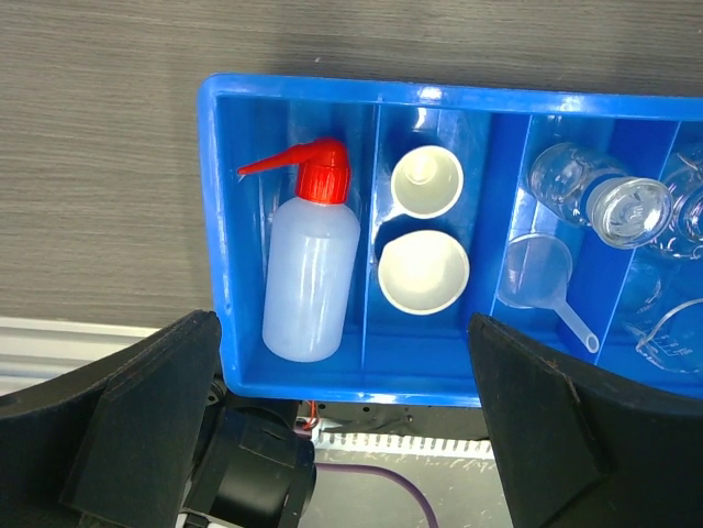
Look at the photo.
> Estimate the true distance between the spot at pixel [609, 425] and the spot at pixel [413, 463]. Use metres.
roughly 0.399m
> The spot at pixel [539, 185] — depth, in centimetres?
Roughly 29.1cm.
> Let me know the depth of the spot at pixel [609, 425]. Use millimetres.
Around 70mm.
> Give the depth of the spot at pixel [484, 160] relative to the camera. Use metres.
Depth: 0.299m.
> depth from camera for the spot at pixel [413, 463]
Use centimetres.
Maybe 43.0cm.
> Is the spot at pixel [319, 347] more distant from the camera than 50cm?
no
